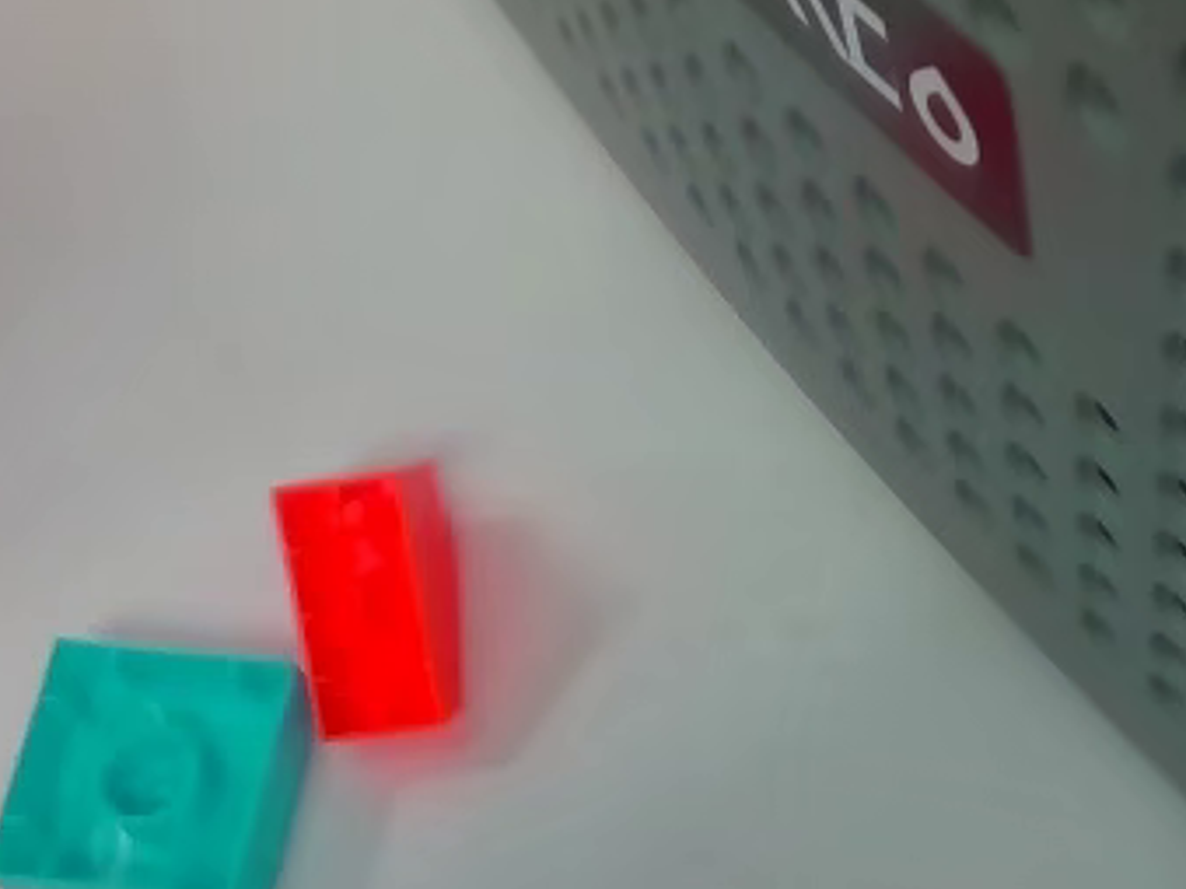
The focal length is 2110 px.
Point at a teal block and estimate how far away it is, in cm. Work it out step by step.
Position in the image: (145, 778)
Edge pixels: (18, 756), (298, 800)
Size in pixels = √((298 − 18)² + (800 − 756)²) = 283 px
True size ≈ 3.3 cm
Depth = focal length × true size / size in pixels = 2110 × 3.3 / 283 = 24.6 cm
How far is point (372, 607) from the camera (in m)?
0.254
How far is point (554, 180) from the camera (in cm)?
29.6
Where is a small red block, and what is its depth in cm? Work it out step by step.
Position in the image: (372, 600)
Edge pixels: (356, 472), (400, 735)
Size in pixels = √((400 − 356)² + (735 − 472)²) = 267 px
True size ≈ 3.2 cm
Depth = focal length × true size / size in pixels = 2110 × 3.2 / 267 = 25.3 cm
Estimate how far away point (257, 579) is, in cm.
27.6
